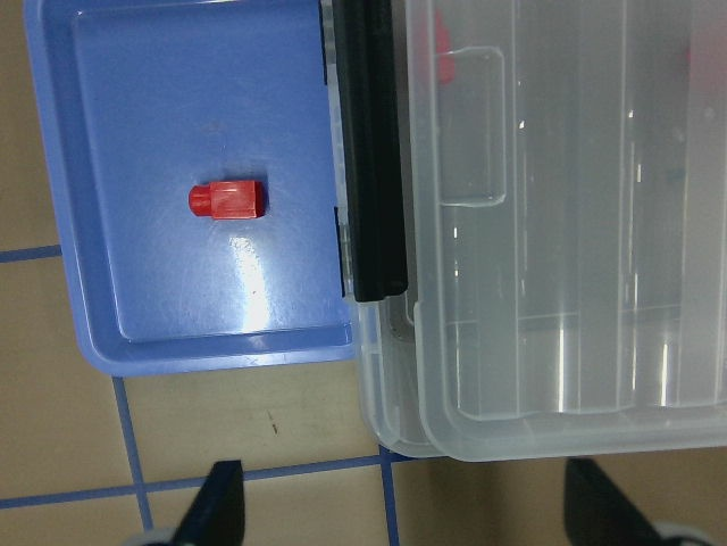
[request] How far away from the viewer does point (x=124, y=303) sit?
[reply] 47.1 centimetres.
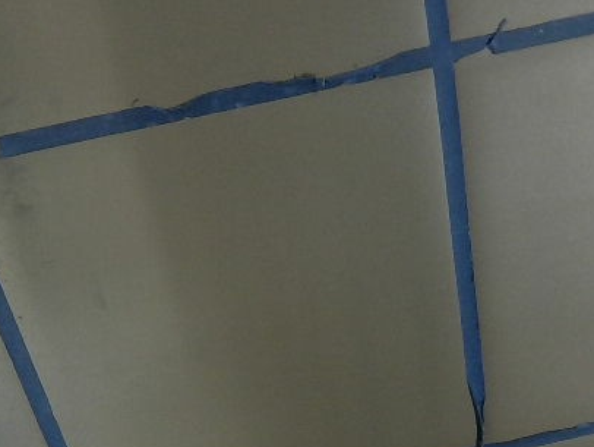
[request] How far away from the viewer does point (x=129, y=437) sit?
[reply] 37.6 centimetres.
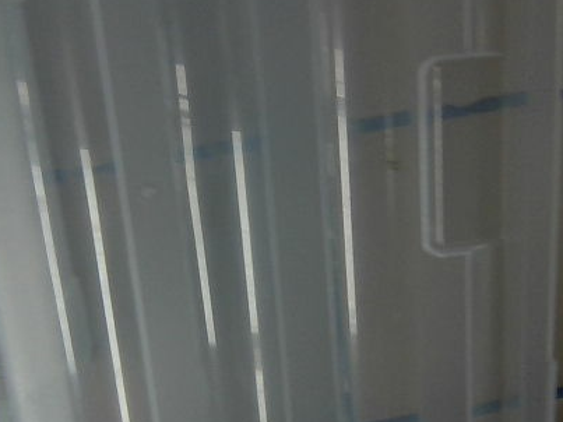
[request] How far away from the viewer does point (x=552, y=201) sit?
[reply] 47.0 centimetres.
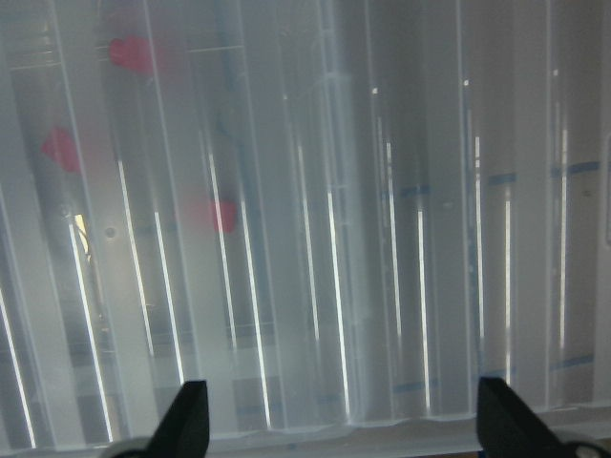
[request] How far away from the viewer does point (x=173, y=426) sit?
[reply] 11.6 centimetres.
